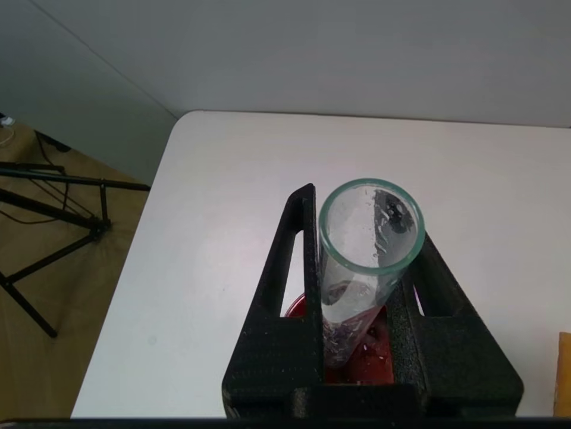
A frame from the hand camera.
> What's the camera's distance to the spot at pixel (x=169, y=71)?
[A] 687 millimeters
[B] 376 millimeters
B
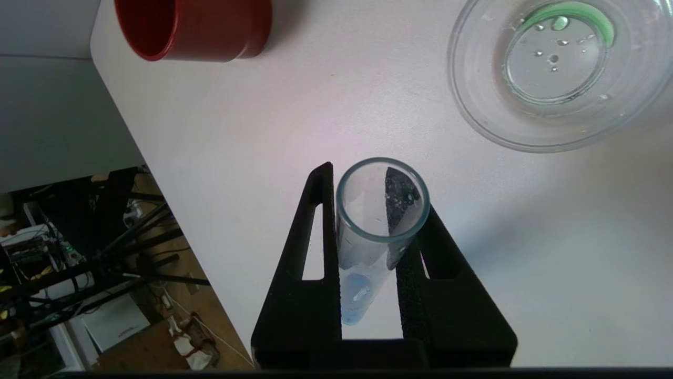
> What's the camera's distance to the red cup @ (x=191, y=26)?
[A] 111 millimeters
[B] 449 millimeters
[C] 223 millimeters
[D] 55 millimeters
C
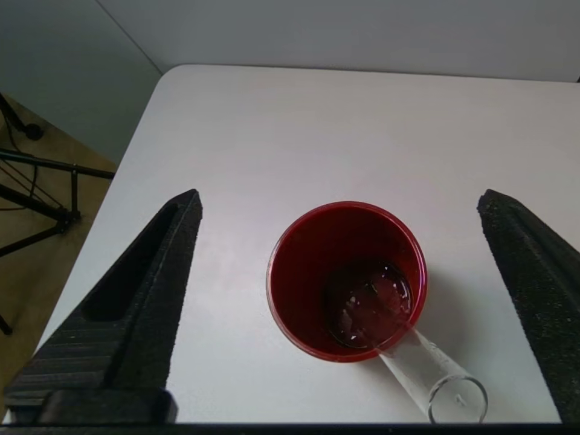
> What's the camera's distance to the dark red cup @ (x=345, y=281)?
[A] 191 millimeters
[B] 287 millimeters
B
